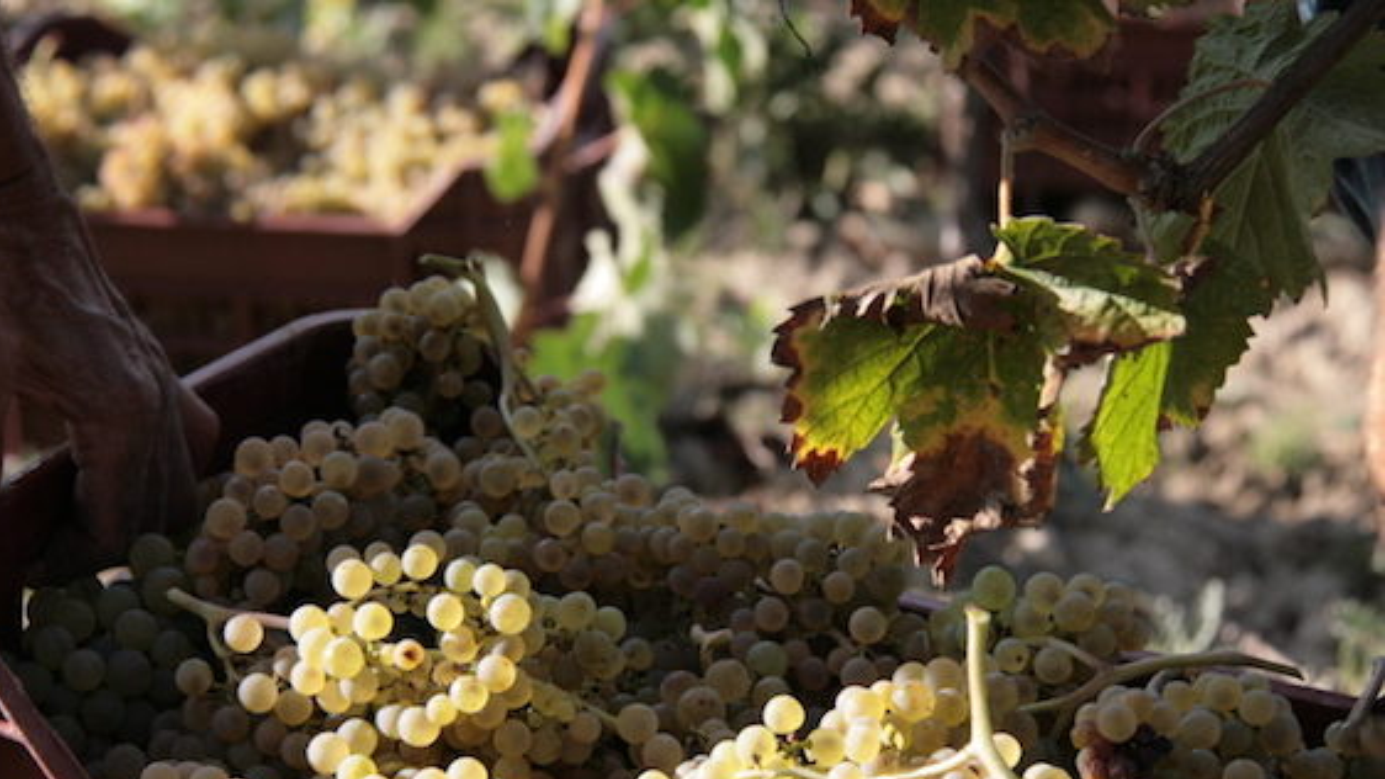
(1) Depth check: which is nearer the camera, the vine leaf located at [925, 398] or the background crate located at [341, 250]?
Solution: vine leaf
